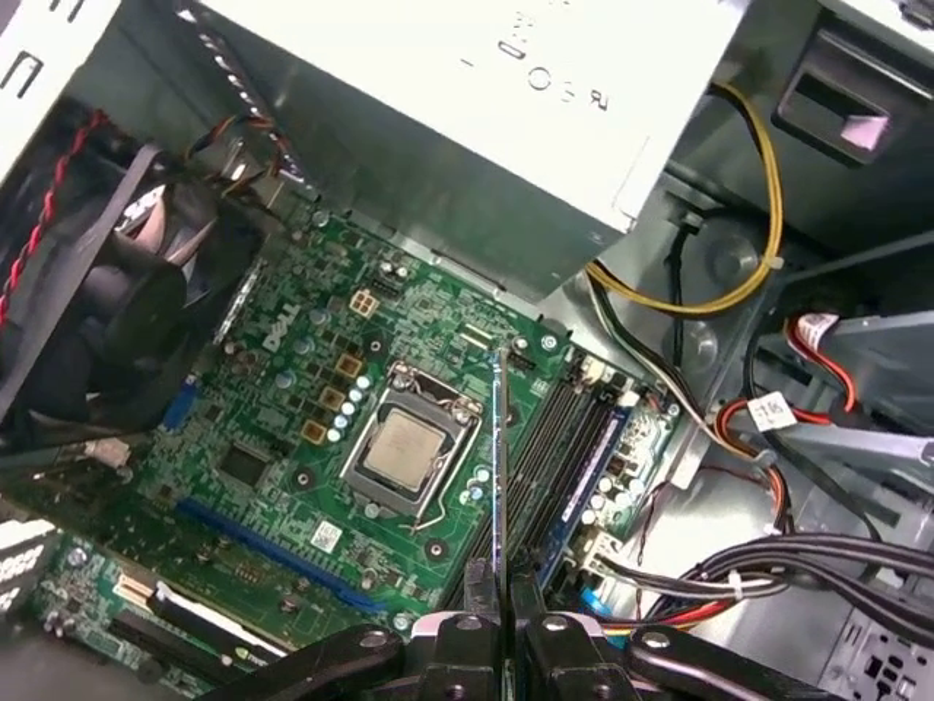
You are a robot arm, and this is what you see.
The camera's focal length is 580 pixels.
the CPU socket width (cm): 5
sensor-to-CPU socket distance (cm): 28
